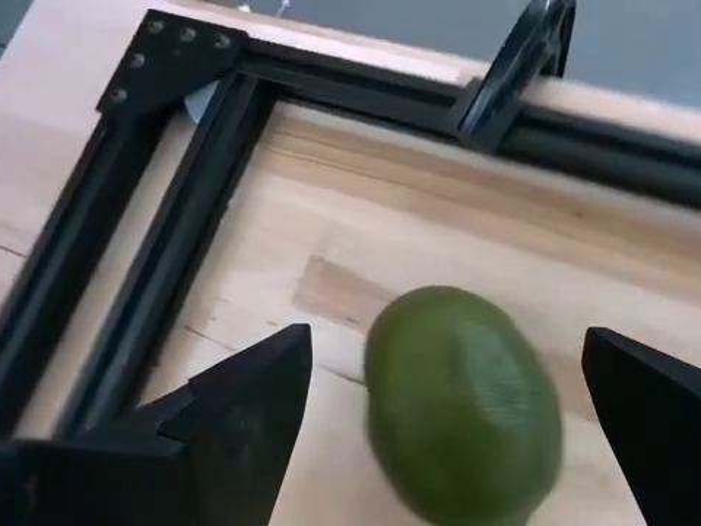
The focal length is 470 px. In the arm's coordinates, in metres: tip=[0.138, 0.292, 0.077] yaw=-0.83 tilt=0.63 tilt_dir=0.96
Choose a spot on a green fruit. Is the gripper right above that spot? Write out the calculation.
Green fruit: pixel (462, 379)
Going straight down, the gripper lands at: (469, 362)
Offset right in the image ≈ -0.003 m
Offset up in the image ≈ -0.006 m
Image right, in the arm's axes = (cos(yaw), sin(yaw)) = (cos(-0.83), sin(-0.83)) = (0.675, -0.738)
Image up, in the arm's axes = (-sin(yaw), cos(yaw)) = (0.738, 0.675)
Move = offset right * image right + offset up * image up = -0.003 * (0.675, -0.738) + (-0.006) * (0.738, 0.675) = (-0.006, -0.002) m
Target = tip + move = (0.138, 0.292) + (-0.006, -0.002) = (0.132, 0.290) m
Distance to move = sqrt((-0.006)^2 + (-0.002)^2) = 0.006 m
Lined up (within 0.02 m)? 0.006 < 0.02, so yes
